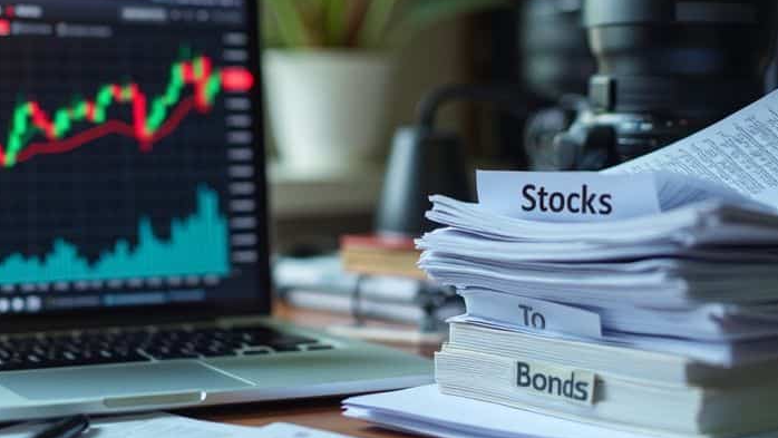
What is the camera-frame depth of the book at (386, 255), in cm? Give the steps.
Edges: (338, 252), (419, 259)
Actual span parallel to the image plane ~ 7.2 cm
Apparent span = sqrt((419 - 338)**2 + (259 - 252)**2) = 81 px
Focal length ~ 1430 px
Depth = focal length * actual span / apparent span = 1430 * 7.2 / 81 = 127.1 cm
